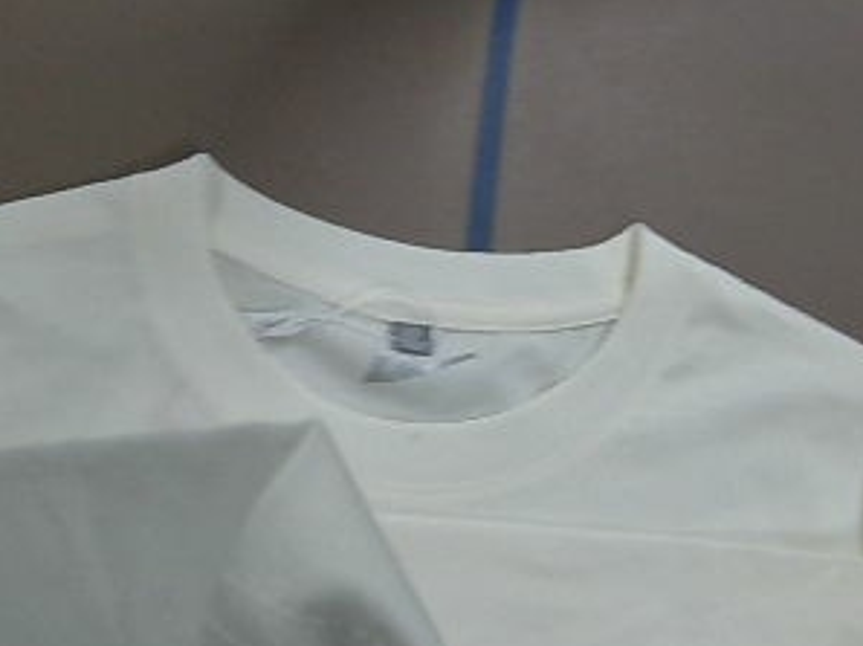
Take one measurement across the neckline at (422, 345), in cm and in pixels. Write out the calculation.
Real span ≈ 16.8 cm
Endpoints: (150, 302), (642, 381)
Span in the image = √((642 − 150)² + (381 − 302)²) = 498 px
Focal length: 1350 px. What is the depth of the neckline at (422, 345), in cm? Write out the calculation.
Depth = focal length × real span ÷ span in the image = 1350 × 16.8 ÷ 498 = 45.5 cm
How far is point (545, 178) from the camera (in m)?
0.499
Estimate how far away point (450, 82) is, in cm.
50.1
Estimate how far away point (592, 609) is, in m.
0.429
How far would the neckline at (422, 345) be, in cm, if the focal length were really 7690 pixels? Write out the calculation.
Depth = focal length × real span ÷ span in the image = 7690 × 16.8 ÷ 498 = 259.4 cm
